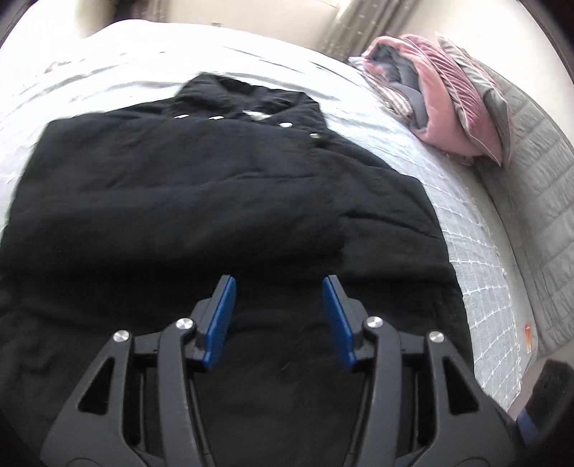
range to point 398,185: 0.310 m.
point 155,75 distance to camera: 0.306 m.
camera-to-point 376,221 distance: 0.230 m.
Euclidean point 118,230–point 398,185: 0.358 m.
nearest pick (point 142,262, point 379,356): Point 379,356.
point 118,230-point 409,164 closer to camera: Point 118,230.
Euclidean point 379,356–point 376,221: 0.193 m.
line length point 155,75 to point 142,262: 0.395 m.
